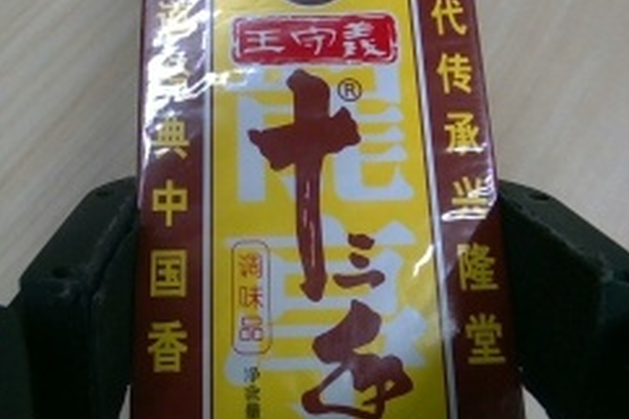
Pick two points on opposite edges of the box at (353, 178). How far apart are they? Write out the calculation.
Physical size ≈ 5.1 cm
Edge pixels: (141, 178), (495, 178)
Size in pixels = 495 - 141 = 354 px
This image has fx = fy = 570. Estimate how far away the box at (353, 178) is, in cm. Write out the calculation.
Distance from the camera = focal length · physical size / size in pixels = 570 · 5.1 / 354 = 8.2 cm
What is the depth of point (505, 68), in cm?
14.5
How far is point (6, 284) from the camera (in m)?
0.135
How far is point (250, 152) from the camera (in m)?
0.082
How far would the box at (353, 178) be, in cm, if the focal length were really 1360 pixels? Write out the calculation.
Distance from the camera = focal length · physical size / size in pixels = 1360 · 5.1 / 354 = 19.6 cm
